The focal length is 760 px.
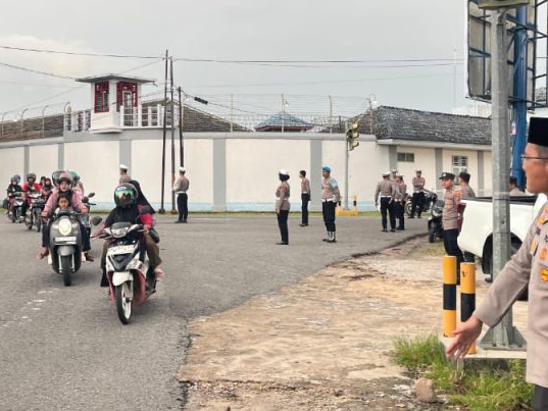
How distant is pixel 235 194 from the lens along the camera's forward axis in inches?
1531

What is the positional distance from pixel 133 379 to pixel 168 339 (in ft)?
5.20

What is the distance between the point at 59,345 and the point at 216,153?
104 feet

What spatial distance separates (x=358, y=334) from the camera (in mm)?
8152

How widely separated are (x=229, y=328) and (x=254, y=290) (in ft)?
9.01

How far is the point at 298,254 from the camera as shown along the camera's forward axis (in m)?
15.6

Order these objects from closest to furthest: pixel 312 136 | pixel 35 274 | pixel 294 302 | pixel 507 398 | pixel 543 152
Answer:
1. pixel 543 152
2. pixel 507 398
3. pixel 294 302
4. pixel 35 274
5. pixel 312 136

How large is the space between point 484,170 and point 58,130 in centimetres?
2576

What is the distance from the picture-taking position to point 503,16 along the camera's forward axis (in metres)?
6.33

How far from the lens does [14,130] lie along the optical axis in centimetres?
4906

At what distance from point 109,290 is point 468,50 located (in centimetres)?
674

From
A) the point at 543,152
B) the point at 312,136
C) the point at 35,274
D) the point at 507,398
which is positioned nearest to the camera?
the point at 543,152

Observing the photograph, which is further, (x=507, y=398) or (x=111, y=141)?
(x=111, y=141)

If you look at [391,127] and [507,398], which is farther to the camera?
[391,127]

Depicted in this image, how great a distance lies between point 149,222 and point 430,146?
35415mm

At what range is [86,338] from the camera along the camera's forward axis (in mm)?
7715

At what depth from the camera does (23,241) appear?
1803cm

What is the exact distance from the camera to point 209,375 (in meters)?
6.39

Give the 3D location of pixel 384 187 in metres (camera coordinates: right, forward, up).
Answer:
(3.19, 22.58, 0.55)

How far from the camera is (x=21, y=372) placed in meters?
6.34

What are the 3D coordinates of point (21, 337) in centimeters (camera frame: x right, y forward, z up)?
(-261, 774, -137)

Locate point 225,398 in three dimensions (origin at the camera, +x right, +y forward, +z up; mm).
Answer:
(-376, 5786, -1454)

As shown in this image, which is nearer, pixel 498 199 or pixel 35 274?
pixel 498 199
